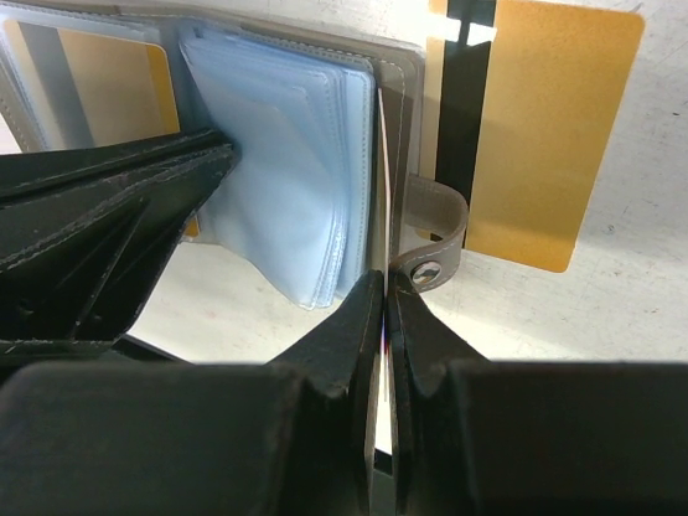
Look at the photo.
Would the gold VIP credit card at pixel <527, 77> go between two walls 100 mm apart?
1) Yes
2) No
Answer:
1)
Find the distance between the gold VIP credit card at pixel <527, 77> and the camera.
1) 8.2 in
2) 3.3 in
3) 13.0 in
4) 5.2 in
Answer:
4)
